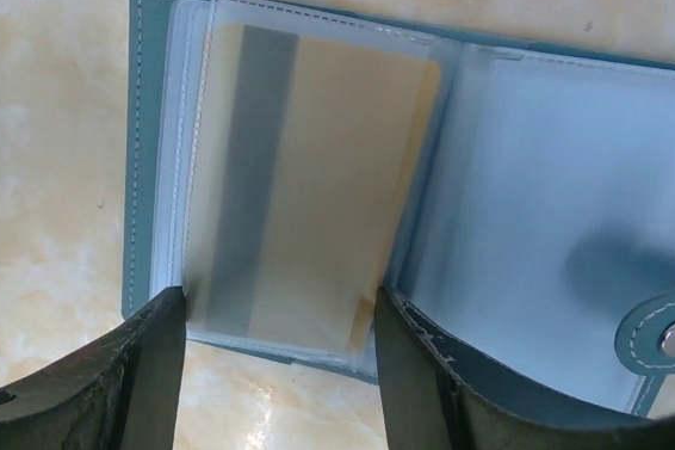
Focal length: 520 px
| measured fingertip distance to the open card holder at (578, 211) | 8.0 centimetres. |
